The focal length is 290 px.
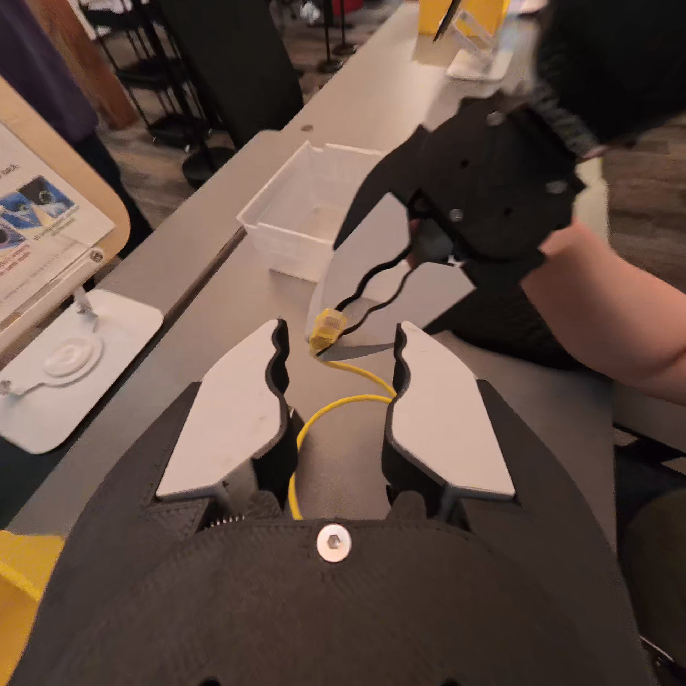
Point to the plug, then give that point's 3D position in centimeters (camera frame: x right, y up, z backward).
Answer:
[328, 328], at (-0.7, 0.7, -14.7)

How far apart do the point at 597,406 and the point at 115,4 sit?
270.3 centimetres

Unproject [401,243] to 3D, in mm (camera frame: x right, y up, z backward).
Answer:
(30, 51, -146)

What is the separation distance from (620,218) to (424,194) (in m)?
1.98

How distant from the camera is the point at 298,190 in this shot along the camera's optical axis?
19.36 inches

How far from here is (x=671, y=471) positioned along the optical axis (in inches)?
16.69

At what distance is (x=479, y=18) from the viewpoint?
0.98 m

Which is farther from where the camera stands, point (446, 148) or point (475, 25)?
point (475, 25)

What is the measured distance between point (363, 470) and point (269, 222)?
0.38 metres

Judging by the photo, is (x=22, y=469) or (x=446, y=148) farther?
(x=22, y=469)

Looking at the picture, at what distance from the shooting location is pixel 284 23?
341.9 cm

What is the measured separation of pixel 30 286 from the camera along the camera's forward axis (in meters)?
0.28

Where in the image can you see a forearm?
(612, 315)

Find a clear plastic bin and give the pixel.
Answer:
(297, 215)

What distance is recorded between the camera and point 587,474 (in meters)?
0.30

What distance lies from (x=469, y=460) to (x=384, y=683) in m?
0.04

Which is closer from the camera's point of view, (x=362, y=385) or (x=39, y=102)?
(x=362, y=385)

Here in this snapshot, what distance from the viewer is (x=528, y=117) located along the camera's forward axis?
124 mm

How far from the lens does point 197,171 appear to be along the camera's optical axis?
70.98 inches

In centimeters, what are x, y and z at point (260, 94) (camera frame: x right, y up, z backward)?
(-24.5, 73.7, -85.5)
